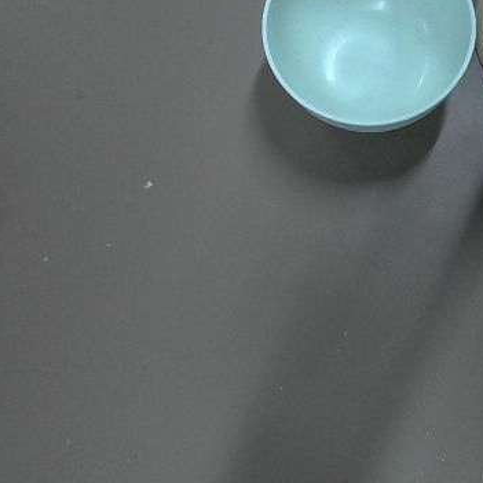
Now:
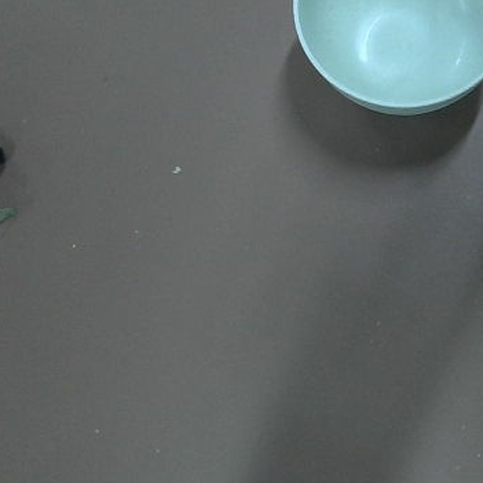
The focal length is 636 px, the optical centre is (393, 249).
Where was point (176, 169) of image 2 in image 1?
[148, 184]
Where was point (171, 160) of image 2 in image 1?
[143, 174]
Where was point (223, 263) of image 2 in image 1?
[194, 276]
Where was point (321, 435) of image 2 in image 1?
[289, 443]
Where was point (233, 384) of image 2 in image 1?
[203, 394]
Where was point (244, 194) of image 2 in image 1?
[214, 209]
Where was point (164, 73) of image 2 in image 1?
[136, 91]
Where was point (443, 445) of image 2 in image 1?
[408, 450]
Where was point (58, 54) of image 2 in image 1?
[31, 71]
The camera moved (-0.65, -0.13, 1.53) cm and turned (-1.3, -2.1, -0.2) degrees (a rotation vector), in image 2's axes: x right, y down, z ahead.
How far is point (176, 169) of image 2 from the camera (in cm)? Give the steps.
In image 1: (148, 184)
Lens distortion: small
With the camera's turn undone = (148, 184) rotated by (1.3, 2.1, 0.2) degrees = (174, 170)
Shift in x = 174 - 176 = -2 px, too small to triangulate
Depth: about 42.8 cm
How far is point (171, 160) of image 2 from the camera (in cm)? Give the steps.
In image 1: (143, 174)
Lens distortion: small
With the camera's turn undone = (143, 174) rotated by (1.3, 2.1, 0.2) degrees = (169, 160)
Shift in x = 169 - 171 = -2 px, too small to triangulate
Depth: about 43.0 cm
